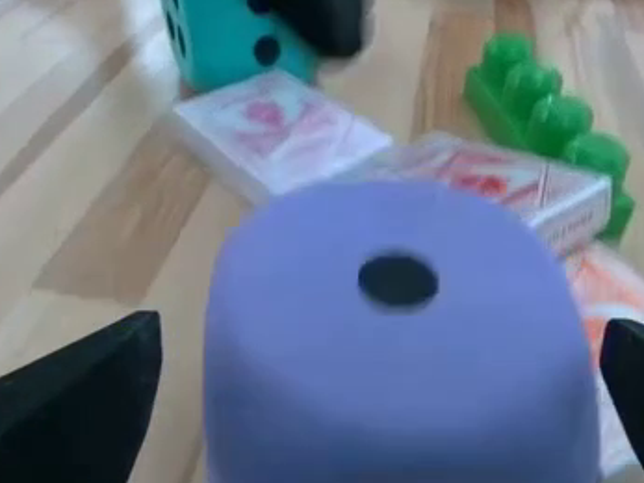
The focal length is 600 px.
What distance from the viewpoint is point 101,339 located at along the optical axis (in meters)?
0.09

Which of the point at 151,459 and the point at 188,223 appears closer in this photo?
the point at 151,459

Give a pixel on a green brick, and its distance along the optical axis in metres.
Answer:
(548,127), 0.260 metres

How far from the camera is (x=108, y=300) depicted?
23.0cm

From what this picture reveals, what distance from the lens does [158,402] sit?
198mm

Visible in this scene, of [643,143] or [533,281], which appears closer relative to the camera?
[533,281]

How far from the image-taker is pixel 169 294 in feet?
0.76

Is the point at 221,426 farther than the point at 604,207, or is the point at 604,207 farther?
the point at 604,207

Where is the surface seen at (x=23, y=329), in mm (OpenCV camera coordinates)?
(-108, 32, 219)

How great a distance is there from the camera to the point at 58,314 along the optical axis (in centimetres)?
22.4

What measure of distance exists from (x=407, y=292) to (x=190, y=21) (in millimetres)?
234

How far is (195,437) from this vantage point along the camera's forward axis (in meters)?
0.19

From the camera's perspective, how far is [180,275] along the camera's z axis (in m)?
0.24

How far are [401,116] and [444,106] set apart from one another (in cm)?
2.7

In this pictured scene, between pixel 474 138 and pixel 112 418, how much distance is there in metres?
0.26

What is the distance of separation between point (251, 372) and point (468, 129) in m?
0.24

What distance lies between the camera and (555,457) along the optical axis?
108mm

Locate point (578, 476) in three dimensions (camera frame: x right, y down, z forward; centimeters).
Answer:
(4.9, 4.5, 11.4)
